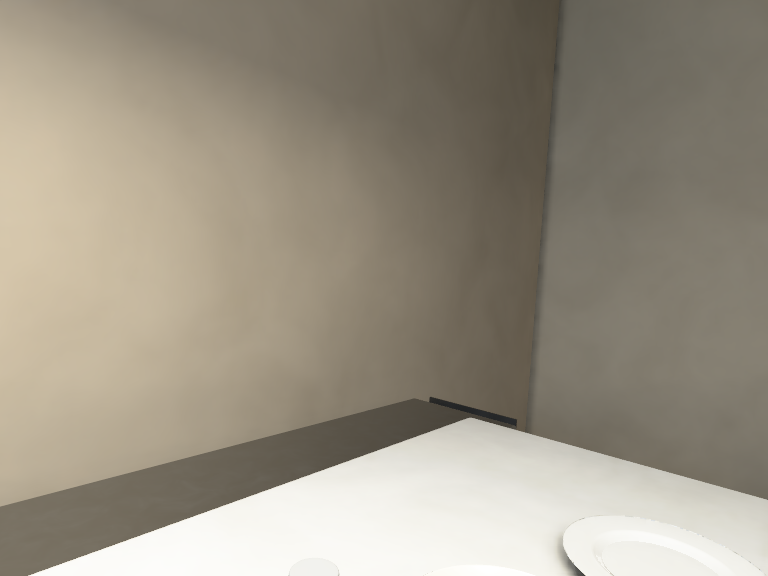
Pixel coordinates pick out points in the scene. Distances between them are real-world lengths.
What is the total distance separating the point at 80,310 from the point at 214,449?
0.48 metres

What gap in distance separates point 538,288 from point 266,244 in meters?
1.78

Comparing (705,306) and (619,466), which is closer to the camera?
(619,466)

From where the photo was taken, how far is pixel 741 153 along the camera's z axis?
2.16 m

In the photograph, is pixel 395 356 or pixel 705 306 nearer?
pixel 395 356

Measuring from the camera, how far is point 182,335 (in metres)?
1.21

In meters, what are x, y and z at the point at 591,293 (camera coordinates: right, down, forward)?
(1.036, 0.027, 2.555)

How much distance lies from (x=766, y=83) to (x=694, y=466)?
1.65 metres

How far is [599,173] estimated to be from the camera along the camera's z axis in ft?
8.32

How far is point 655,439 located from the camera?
236.3cm

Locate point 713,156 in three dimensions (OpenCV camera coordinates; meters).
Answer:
(1.434, -0.572, 2.226)

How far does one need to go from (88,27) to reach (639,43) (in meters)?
2.37

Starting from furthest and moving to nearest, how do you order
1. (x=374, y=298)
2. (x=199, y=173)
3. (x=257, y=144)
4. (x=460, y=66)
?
(x=460, y=66), (x=374, y=298), (x=257, y=144), (x=199, y=173)

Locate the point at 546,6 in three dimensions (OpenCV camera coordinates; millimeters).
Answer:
(807, -1398, 2542)

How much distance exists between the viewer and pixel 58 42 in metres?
0.97

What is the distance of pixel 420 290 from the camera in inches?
75.59

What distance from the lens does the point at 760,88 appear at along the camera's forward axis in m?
2.12

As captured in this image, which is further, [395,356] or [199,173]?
[395,356]

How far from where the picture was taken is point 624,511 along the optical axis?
88.4 centimetres

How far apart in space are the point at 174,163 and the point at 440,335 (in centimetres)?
122.7

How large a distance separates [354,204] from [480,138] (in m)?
0.83

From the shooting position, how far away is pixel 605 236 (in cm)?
251.4

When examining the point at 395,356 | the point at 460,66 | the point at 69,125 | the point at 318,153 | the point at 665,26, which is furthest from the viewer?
the point at 665,26
